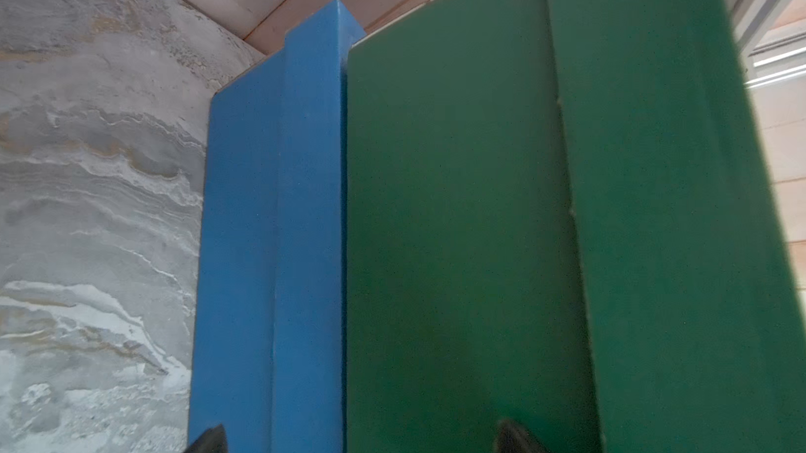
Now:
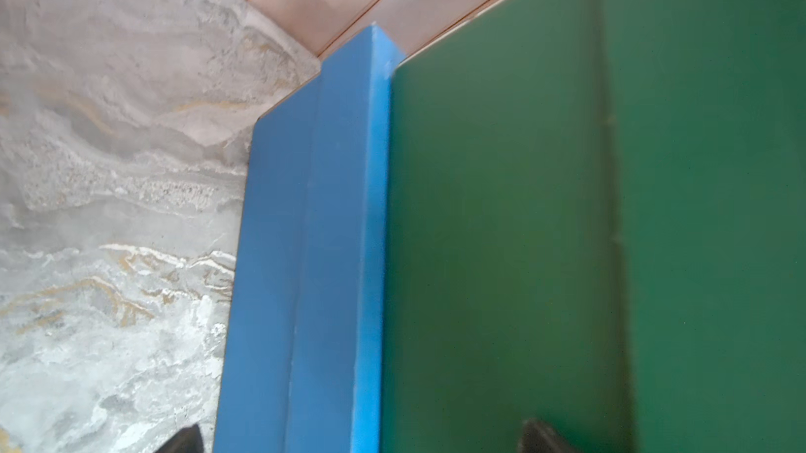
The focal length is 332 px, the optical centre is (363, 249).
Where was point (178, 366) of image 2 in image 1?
out of view
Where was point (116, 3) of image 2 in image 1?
out of view
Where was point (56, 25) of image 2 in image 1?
out of view
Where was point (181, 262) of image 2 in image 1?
out of view
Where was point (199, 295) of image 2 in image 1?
out of view
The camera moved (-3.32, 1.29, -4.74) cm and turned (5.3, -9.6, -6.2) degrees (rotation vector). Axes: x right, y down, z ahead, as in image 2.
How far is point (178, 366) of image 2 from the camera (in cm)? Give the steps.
Match in image 1: out of view, so can't triangulate
Depth ≈ 18.9 cm
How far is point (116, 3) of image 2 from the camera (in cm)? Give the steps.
Match in image 1: out of view, so can't triangulate
Depth ≈ 18.6 cm
